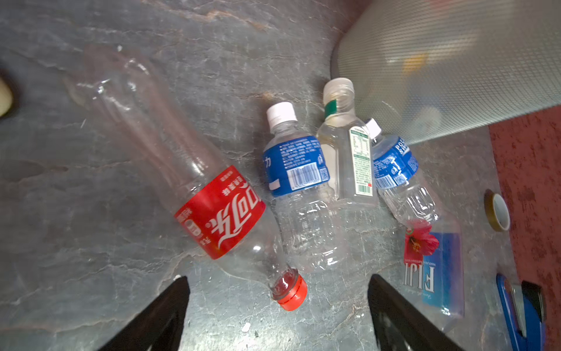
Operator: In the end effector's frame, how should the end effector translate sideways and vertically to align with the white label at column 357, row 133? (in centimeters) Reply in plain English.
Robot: Aligning the claw with the white label at column 357, row 133 in the gripper frame takes 9.6cm to the right and 2.4cm up.
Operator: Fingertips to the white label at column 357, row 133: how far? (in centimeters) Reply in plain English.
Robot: The straight-line distance between the gripper tips and the white label at column 357, row 133 is 19.3cm.
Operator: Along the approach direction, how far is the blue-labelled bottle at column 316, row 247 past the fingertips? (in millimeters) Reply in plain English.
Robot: Ignoring sideways offset, the blue-labelled bottle at column 316, row 247 is ahead of the fingertips along the gripper's axis by 72mm.
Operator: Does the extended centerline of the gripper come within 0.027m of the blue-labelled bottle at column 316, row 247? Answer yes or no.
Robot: no
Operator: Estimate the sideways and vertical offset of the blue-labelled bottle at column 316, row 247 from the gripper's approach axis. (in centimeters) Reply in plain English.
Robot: The alignment correction needed for the blue-labelled bottle at column 316, row 247 in the gripper's frame is 3.7cm to the right and 5.0cm down.
